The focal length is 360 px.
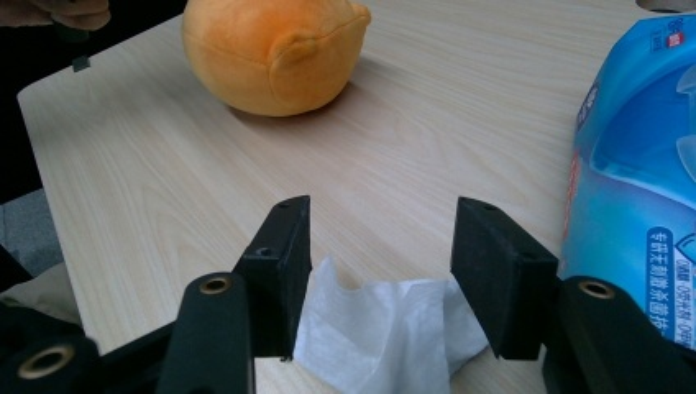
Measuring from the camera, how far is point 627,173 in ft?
0.44

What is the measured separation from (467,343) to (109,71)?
1.732 feet

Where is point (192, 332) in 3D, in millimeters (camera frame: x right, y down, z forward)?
(-24, 21, 56)

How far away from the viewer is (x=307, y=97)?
26.9 centimetres

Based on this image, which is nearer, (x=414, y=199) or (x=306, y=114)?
(x=414, y=199)

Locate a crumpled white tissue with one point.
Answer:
(386, 334)

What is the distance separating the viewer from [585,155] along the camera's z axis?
0.557 ft

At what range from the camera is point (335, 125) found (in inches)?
11.46

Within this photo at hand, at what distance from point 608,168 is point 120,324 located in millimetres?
261

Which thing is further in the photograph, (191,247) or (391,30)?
(391,30)

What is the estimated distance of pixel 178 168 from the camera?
0.966 feet

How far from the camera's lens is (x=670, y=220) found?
0.11 metres

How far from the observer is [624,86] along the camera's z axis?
0.551ft

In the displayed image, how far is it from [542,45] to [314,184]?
239 mm

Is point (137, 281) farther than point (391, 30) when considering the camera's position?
No

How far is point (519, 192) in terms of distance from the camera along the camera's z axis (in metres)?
0.21

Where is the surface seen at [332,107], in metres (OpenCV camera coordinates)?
(-0.013, -0.077, 0.310)

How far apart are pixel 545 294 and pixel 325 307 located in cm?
12.0
